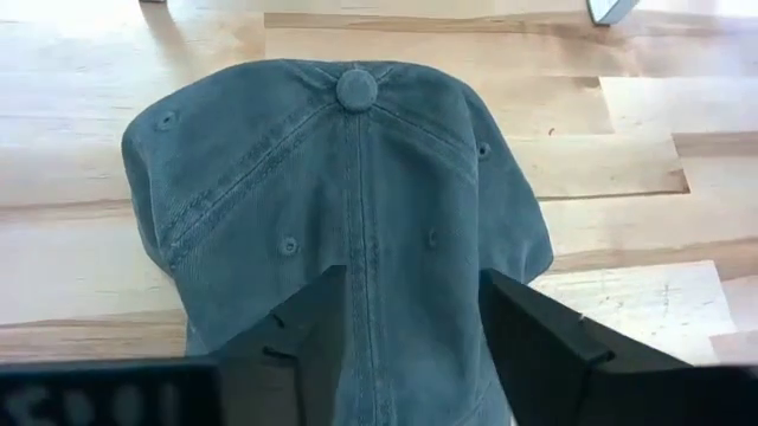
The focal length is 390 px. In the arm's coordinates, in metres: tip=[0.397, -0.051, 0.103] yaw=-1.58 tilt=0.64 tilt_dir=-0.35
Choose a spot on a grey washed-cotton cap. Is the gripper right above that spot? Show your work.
Grey washed-cotton cap: at (354, 225)
Where the gripper would land: (376, 293)
Offset right in the picture ≈ -0.009 m
Offset up in the picture ≈ 0.028 m
Picture right, in the arm's axes = (cos(yaw), sin(yaw)) = (cos(-1.58), sin(-1.58)) = (-0.009, -1.000)
Picture up, in the arm's axes = (-sin(yaw), cos(yaw)) = (1.000, -0.009)
Move = offset right × picture right + offset up × picture up = -0.009 × (-0.009, -1.000) + 0.028 × (1.000, -0.009) = (0.028, 0.009) m
New position = tip + move = (0.397, -0.051) + (0.028, 0.009) = (0.425, -0.042) m
Distance to move = √(0.028² + 0.009²) = 0.029 m
Lined up (within 0.02 m)? 0.029 ≥ 0.02, so no
